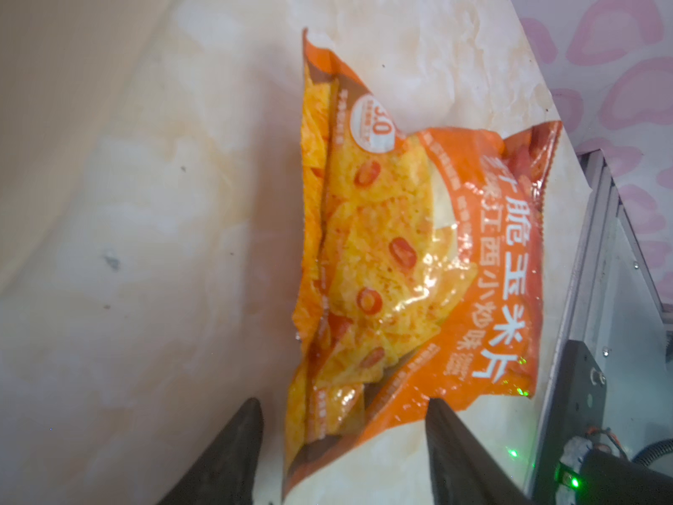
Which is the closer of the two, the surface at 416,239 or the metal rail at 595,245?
surface at 416,239

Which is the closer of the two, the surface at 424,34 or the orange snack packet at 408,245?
orange snack packet at 408,245

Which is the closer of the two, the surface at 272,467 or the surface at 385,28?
surface at 272,467

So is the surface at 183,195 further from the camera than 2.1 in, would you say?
Yes.

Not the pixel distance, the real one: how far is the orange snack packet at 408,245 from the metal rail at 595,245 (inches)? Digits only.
13.0

